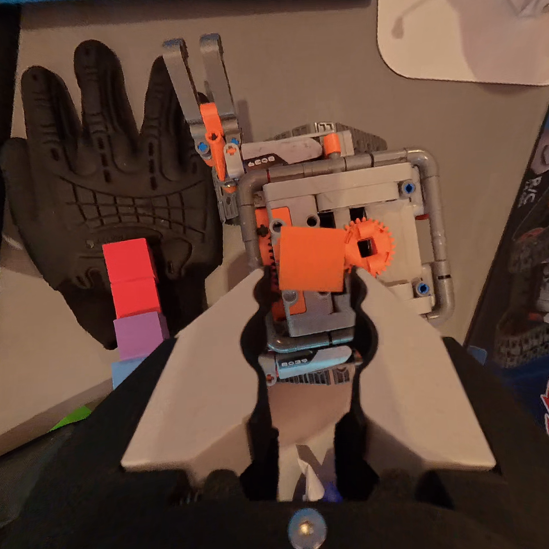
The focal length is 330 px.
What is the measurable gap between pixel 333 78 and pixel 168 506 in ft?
0.982

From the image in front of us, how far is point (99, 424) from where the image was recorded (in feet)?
0.232

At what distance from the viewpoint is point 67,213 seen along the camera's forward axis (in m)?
0.245

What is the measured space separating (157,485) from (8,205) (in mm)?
295

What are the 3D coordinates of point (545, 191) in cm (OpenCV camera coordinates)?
(20.5, -6.1, 23.0)

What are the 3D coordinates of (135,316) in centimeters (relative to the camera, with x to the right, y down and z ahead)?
(-8.2, 2.7, 21.1)

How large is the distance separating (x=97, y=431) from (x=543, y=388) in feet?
0.729

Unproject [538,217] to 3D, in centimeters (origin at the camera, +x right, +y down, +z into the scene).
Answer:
(19.7, -4.2, 22.7)

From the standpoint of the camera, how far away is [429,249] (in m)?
0.160

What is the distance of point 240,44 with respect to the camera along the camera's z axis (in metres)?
0.277

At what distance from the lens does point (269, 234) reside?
0.163 m

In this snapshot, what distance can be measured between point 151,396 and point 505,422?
0.255 feet

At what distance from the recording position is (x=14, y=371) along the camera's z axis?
274 mm

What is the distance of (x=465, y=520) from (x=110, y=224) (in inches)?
10.23

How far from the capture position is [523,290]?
0.215m

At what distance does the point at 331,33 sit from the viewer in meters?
0.274

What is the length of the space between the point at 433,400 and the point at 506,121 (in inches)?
11.71

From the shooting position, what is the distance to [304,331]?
0.155 m
